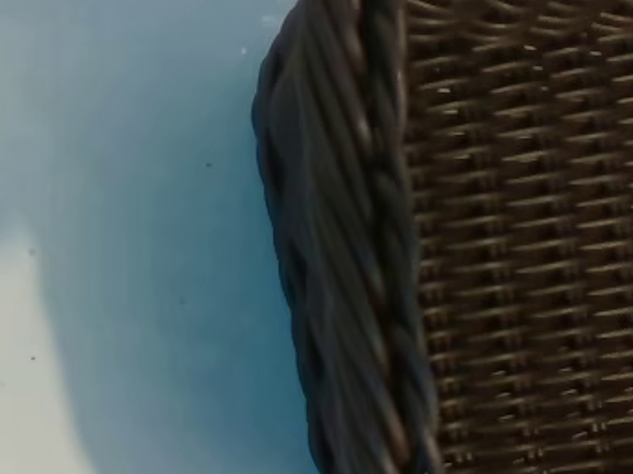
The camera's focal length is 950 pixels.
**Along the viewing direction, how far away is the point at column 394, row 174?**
roughly 10.8 cm

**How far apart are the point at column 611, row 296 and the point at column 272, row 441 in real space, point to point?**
roughly 6.4 cm

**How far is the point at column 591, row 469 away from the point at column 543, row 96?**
roughly 6.5 cm

